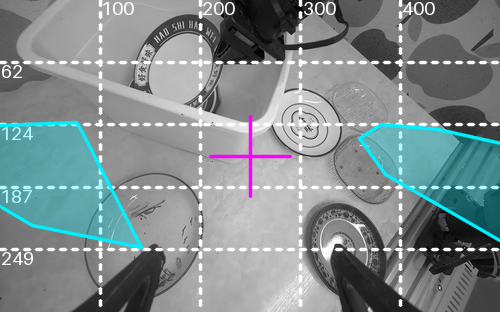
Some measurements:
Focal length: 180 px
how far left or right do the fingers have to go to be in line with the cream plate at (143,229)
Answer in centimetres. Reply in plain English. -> 17.6 centimetres left to line up with the cream plate at (143,229).
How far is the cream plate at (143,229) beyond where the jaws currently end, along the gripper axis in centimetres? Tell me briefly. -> Still 15.7 centimetres.
